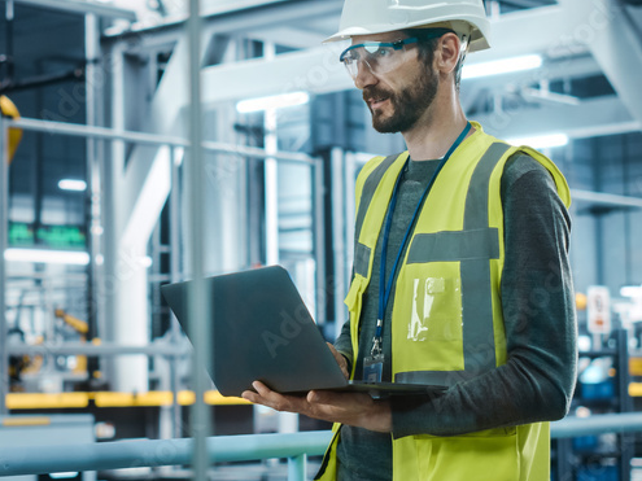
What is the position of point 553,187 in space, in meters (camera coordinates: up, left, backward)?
(0.08, -0.34, -1.85)

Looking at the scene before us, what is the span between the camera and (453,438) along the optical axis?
6.09 feet

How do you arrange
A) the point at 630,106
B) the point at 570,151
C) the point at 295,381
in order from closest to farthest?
the point at 295,381
the point at 630,106
the point at 570,151

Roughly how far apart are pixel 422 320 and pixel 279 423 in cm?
877

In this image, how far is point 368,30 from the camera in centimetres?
197

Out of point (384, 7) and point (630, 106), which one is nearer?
point (384, 7)

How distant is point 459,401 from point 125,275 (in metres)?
8.25

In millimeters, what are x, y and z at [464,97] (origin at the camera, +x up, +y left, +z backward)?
(1362, -1364, -12005)

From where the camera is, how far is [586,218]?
94.0 ft

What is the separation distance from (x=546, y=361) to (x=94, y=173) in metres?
9.27

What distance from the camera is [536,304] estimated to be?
1.80 meters

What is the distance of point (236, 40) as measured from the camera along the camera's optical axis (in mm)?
11484

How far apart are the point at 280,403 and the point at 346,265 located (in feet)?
27.1

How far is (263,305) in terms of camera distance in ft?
5.80

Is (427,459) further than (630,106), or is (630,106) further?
(630,106)

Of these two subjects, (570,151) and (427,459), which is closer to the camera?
(427,459)

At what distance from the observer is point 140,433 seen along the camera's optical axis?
30.5ft

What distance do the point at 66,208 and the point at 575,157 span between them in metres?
11.3

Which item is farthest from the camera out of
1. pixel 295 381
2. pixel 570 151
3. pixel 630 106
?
pixel 570 151

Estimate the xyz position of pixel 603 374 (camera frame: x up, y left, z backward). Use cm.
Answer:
(-133, -280, -1265)

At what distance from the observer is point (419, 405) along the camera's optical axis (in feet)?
5.92

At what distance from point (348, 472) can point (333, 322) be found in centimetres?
812

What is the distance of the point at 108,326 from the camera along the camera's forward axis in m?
9.84
